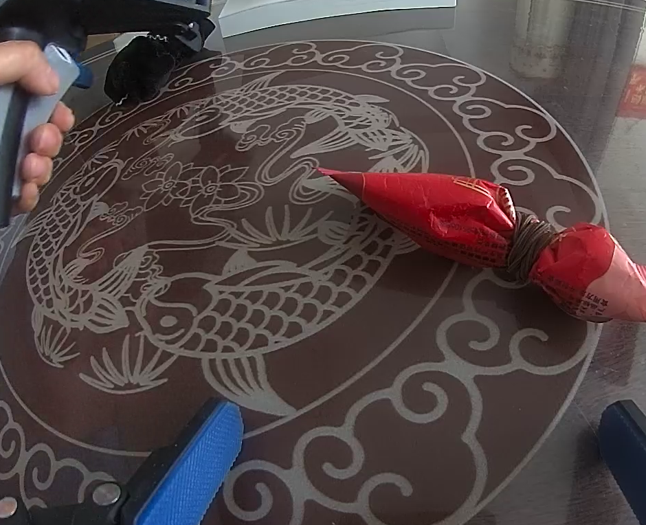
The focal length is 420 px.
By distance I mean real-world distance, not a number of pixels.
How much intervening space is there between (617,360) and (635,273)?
0.03 metres

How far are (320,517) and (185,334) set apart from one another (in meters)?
0.08

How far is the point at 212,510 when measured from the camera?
0.10m

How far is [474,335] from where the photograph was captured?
125 mm

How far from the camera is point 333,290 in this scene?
145mm

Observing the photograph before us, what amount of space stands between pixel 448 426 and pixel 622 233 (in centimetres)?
10.6

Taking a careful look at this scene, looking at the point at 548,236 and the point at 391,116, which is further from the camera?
the point at 391,116

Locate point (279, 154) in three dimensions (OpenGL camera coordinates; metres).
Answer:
(-0.022, 0.052, -0.201)

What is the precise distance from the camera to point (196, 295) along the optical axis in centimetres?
15.6

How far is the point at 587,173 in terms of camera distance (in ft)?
0.53

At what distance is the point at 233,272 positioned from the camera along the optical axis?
15.9 centimetres

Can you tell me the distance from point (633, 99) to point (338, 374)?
24.2 cm

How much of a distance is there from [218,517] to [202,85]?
264mm

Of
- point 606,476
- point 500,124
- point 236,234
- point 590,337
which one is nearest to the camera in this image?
point 606,476

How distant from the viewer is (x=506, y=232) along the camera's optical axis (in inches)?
4.87

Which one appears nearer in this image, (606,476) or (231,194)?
(606,476)

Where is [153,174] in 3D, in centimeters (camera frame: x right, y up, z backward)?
(-9.3, 4.7, -21.3)

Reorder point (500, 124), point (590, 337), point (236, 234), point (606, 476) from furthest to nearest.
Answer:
1. point (500, 124)
2. point (236, 234)
3. point (590, 337)
4. point (606, 476)

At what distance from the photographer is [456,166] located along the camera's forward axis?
17.5 cm

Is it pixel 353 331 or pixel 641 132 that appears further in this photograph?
pixel 641 132

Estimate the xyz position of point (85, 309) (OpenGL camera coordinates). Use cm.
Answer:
(-10.5, -1.8, -16.3)

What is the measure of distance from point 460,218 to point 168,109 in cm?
22.0

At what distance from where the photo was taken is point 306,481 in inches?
4.21
